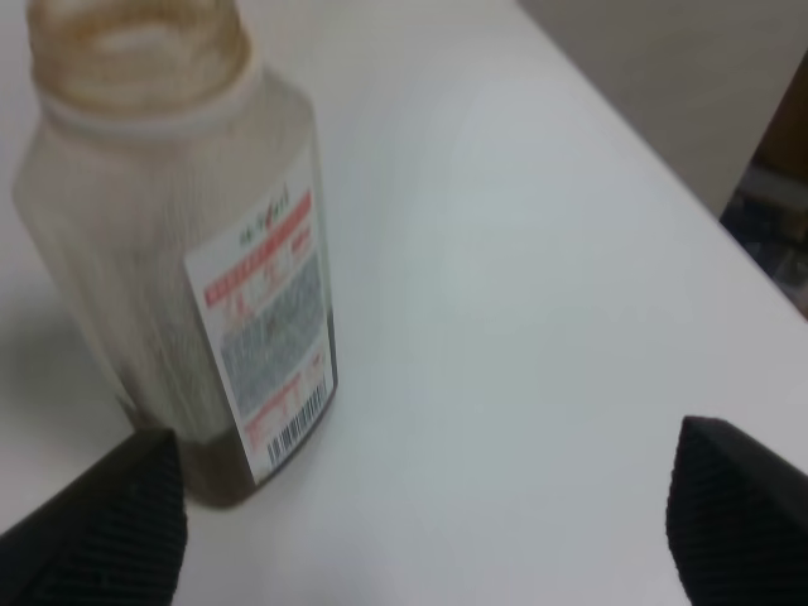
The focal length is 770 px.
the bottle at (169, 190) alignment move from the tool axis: 0.044 m to the left, then 0.039 m up
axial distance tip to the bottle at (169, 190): 0.039 m
